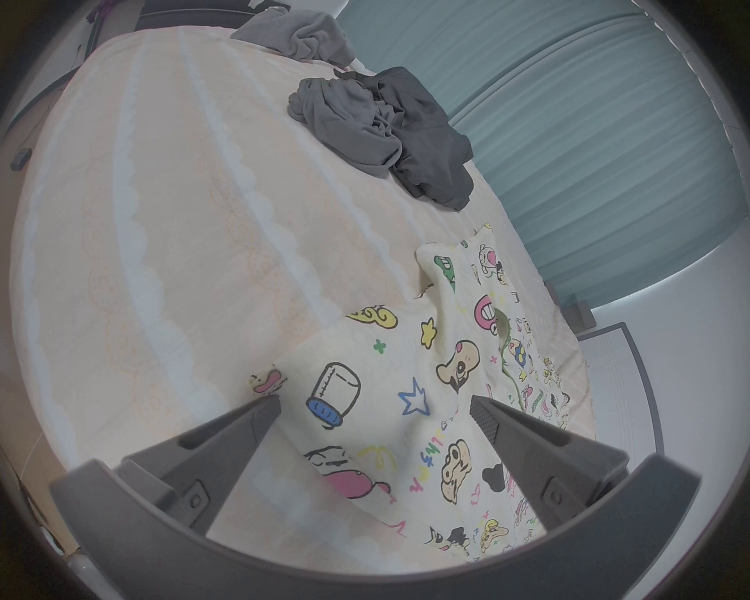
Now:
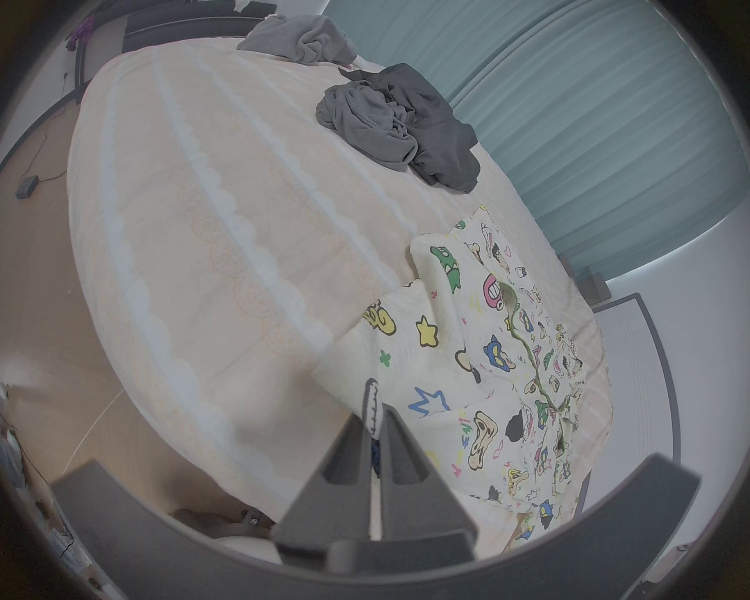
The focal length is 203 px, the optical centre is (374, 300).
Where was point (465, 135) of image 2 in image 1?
[459, 145]
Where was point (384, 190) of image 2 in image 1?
[352, 197]
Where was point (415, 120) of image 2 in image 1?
[404, 123]
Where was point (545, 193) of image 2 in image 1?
[535, 219]
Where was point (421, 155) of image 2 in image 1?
[406, 161]
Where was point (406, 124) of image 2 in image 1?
[392, 124]
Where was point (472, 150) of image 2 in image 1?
[466, 165]
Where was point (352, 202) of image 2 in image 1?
[301, 208]
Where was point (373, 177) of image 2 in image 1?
[340, 179]
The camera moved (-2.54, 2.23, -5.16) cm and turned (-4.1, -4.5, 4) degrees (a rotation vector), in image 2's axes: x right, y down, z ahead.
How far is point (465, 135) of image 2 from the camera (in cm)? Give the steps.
Same point in image 1: (459, 145)
Lens distortion: too large to triangulate
Depth by eye ≈ 28.3 cm
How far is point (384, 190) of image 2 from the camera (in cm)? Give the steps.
Same point in image 1: (352, 197)
Lens distortion: too large to triangulate
Depth by eye ≈ 21.6 cm
